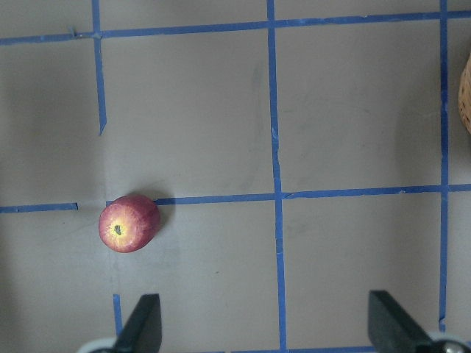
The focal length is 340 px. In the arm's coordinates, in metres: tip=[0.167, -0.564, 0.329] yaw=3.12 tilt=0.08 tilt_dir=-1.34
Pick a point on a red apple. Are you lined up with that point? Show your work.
Red apple: at (129, 220)
Going straight down, the gripper lands at: (251, 208)
Gap right in the image ≈ -0.154 m
Gap up in the image ≈ -0.003 m
Image right, in the arm's axes = (cos(yaw), sin(yaw)) = (cos(3.12), sin(3.12)) = (-1.000, 0.022)
Image up, in the arm's axes = (-sin(yaw), cos(yaw)) = (-0.022, -1.000)
Move = gap right × image right + gap up × image up = -0.154 × (-1.000, 0.022) + (-0.003) × (-0.022, -1.000) = (0.154, 0.000) m
New position = tip + move = (0.167, -0.564) + (0.154, 0.000) = (0.321, -0.564) m
Length of the move = √(0.154² + 0.000²) = 0.154 m
Lined up (within 0.02 m)? 0.154 ≥ 0.02, so no
